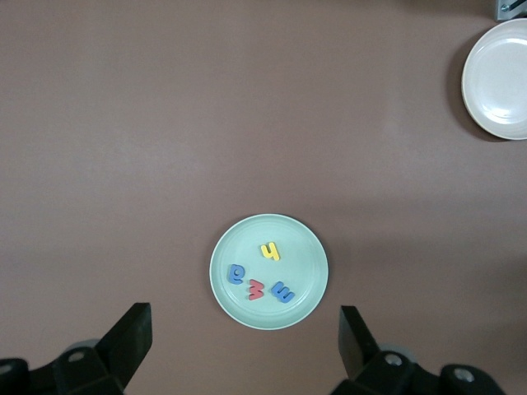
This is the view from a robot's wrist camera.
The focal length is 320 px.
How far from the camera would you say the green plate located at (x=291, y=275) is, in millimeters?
561 mm
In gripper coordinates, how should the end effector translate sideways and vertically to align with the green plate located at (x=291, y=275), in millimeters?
Right by 55 mm and down by 103 mm
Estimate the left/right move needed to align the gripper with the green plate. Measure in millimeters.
Right by 55 mm
